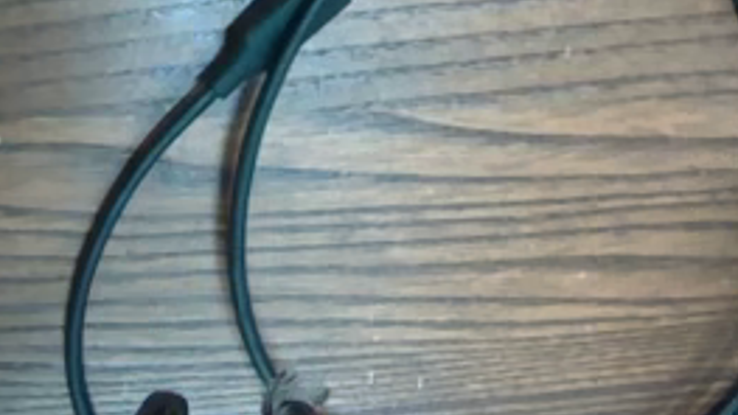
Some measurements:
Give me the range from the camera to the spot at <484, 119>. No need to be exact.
22 centimeters
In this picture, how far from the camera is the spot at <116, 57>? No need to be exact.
20 centimeters
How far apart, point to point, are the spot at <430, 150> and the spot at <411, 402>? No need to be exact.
6 centimeters
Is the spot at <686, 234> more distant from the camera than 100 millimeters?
yep
